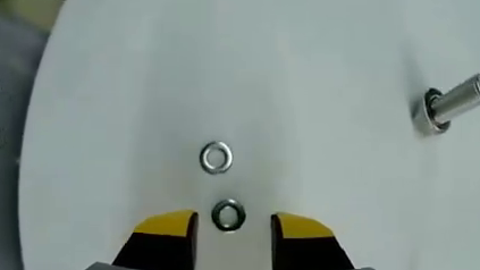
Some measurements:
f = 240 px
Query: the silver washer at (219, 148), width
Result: 1.9 cm
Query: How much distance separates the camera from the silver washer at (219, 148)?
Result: 14.2 cm
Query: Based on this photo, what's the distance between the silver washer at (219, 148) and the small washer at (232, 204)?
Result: 3.4 cm
